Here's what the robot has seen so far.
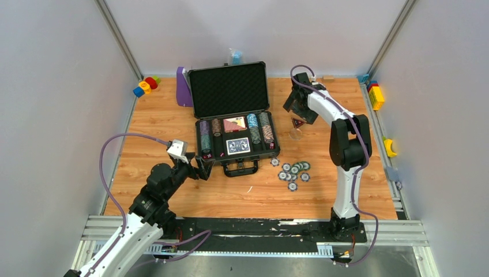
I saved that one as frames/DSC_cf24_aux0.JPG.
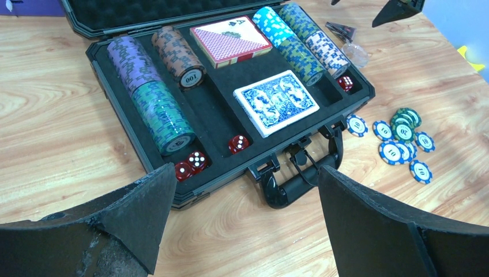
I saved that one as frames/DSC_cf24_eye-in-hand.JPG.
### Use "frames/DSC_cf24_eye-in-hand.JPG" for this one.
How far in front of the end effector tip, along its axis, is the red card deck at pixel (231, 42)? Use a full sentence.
Along the tool axis, the red card deck at pixel (231, 42) sits beyond the tool tip by 22.0 cm.

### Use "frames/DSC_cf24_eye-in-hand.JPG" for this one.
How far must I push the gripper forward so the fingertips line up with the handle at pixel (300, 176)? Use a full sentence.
The forward offset of the handle at pixel (300, 176) from the gripper's fingertips along the tool axis is 7.6 cm.

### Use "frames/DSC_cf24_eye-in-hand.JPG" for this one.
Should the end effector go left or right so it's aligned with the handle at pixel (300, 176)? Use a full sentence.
To reach the handle at pixel (300, 176), the hand has to go right.

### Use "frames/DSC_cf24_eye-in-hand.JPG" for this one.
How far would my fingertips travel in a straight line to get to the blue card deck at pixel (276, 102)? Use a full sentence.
From the fingertips, the distance to the blue card deck at pixel (276, 102) comes to 16.3 cm.

